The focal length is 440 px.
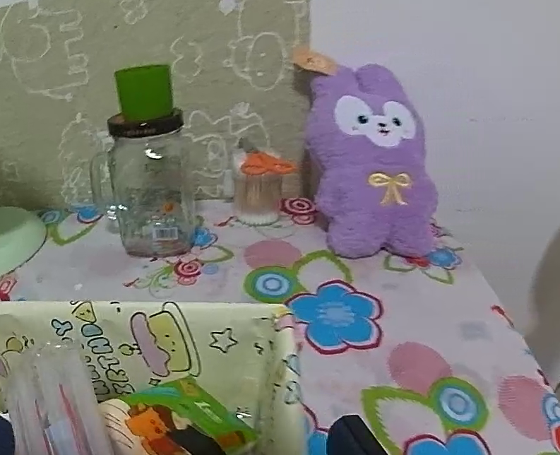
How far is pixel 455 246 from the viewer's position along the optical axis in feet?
1.577

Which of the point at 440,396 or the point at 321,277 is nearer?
the point at 440,396

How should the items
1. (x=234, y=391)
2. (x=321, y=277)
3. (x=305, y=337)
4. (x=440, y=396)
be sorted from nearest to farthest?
(x=234, y=391), (x=440, y=396), (x=305, y=337), (x=321, y=277)

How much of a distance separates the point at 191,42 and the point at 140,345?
0.383 meters

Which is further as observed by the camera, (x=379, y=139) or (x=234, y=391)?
(x=379, y=139)

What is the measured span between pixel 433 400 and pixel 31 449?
26.1 cm

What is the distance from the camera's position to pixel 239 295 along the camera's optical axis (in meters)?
0.379

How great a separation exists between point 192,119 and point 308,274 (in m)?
0.241

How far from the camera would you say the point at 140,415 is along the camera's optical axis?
16.4 centimetres

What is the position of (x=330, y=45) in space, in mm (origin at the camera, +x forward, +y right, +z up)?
(493, 71, 219)

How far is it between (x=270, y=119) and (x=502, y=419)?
408 millimetres

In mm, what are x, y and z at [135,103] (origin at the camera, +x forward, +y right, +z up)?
(367, -124, 115)

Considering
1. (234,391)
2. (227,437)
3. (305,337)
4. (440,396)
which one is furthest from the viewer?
(305,337)

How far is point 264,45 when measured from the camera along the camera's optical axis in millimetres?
484

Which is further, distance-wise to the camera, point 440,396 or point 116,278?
point 116,278

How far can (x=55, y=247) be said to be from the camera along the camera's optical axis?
444 mm

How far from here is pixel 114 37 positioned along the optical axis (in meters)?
0.452

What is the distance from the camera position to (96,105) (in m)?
0.486

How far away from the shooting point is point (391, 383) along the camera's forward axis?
295mm

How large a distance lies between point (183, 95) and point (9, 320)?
36.7 cm

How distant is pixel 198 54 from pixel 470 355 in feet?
1.374

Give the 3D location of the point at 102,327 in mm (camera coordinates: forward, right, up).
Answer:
(205, -91, -51)

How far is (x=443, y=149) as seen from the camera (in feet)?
1.866
